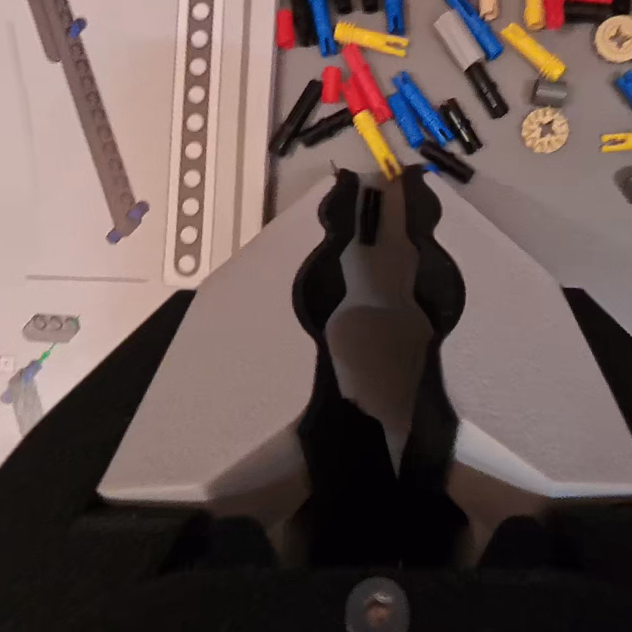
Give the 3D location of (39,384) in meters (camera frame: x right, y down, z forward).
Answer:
(-0.077, 0.017, 0.170)

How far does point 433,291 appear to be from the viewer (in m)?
0.111

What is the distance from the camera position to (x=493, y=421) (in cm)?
7.3

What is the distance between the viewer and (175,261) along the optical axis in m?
0.159

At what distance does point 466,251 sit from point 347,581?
0.065 m

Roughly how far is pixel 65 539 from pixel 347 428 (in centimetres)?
9.8

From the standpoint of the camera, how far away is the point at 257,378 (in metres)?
0.082

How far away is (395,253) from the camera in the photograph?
0.150m

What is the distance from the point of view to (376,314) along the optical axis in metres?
0.153

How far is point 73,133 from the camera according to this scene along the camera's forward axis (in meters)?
0.161

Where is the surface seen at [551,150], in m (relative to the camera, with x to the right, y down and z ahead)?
(0.066, -0.046, 0.137)

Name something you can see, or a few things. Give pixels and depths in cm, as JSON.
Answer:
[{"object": "short black pin", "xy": [371, 214], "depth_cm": 14.9}]

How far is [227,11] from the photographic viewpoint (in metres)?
0.149
